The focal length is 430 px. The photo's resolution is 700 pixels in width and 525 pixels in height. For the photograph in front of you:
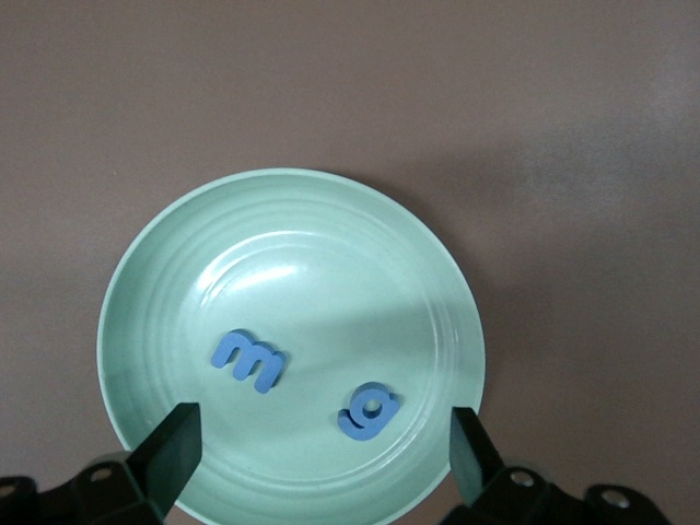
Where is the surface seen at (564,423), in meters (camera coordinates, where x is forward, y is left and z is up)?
(0.240, -0.121, -0.090)

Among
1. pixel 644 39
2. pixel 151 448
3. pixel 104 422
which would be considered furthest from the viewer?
pixel 104 422

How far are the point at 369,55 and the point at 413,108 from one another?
3.7 cm

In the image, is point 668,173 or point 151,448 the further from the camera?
point 668,173

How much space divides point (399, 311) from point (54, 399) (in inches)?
8.41

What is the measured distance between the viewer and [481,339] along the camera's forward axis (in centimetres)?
20.8

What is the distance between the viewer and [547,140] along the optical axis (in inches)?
8.79

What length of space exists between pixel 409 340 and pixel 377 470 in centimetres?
7.6

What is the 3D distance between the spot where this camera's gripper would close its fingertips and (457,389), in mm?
86

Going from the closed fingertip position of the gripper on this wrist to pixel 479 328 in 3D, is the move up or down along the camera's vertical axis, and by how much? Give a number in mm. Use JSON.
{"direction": "up", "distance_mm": 32}

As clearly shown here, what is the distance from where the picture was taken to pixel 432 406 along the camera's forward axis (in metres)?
0.23

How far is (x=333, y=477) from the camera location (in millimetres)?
242

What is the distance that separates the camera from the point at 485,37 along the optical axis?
0.22 meters

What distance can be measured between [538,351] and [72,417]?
277 millimetres

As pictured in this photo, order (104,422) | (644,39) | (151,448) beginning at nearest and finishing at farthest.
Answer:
(151,448) < (644,39) < (104,422)

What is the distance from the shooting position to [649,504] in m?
0.10

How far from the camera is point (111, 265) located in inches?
9.51

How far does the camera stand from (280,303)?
0.23 m

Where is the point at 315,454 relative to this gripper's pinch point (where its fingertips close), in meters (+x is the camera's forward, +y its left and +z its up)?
(0.079, 0.012, -0.046)

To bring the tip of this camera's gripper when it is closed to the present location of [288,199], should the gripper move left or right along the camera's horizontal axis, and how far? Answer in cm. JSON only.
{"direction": "left", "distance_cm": 2.4}

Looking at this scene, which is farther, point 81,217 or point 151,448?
point 81,217

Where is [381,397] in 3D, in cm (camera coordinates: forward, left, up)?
(23.3, -1.5, -7.2)

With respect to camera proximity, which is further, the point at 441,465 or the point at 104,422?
the point at 104,422

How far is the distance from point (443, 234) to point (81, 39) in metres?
0.22

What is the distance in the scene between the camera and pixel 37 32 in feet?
0.75

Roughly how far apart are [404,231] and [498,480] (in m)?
0.13

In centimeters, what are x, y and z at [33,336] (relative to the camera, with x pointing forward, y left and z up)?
(24.8, 18.9, -4.1)
